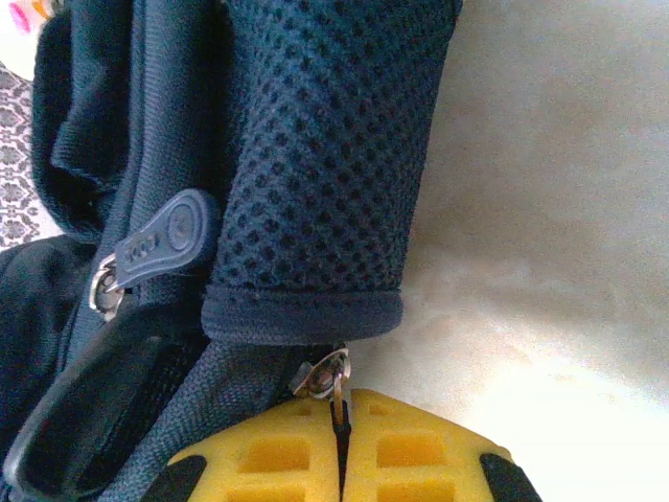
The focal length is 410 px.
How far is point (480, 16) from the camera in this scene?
119mm

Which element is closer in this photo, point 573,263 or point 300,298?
point 300,298

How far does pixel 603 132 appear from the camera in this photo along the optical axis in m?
0.098

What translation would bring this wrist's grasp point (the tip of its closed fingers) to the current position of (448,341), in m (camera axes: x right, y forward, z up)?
(0.037, 0.041, 0.007)

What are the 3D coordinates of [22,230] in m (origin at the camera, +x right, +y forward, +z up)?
(-0.510, 0.664, 0.041)

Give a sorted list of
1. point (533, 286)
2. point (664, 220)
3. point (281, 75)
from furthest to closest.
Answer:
point (533, 286) > point (664, 220) > point (281, 75)

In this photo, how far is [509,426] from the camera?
12.0cm

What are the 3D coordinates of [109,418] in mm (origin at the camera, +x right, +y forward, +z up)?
(-42, 75, -30)

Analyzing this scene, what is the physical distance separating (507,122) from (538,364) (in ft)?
0.224

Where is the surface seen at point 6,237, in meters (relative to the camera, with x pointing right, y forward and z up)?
(-0.526, 0.652, 0.028)

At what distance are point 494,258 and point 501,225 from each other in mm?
10

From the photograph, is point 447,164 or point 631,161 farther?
point 447,164

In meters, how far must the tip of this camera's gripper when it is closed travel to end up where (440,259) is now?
0.064

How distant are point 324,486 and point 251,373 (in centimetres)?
2.4

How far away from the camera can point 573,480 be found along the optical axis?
0.355ft

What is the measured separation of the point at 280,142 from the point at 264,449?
51 millimetres

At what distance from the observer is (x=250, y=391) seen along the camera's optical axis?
73mm

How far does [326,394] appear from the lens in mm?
86

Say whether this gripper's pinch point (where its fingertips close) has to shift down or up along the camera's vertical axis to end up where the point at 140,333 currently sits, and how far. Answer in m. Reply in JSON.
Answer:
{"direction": "up", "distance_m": 0.021}

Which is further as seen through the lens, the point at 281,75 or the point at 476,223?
the point at 476,223

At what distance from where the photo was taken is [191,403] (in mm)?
70

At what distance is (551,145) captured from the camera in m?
0.107

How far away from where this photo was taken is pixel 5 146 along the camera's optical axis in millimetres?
652

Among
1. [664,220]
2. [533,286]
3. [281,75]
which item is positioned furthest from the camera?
[533,286]

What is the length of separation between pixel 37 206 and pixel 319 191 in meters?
0.790

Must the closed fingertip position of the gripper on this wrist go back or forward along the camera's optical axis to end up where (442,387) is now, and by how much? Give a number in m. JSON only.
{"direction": "forward", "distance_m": 0.044}
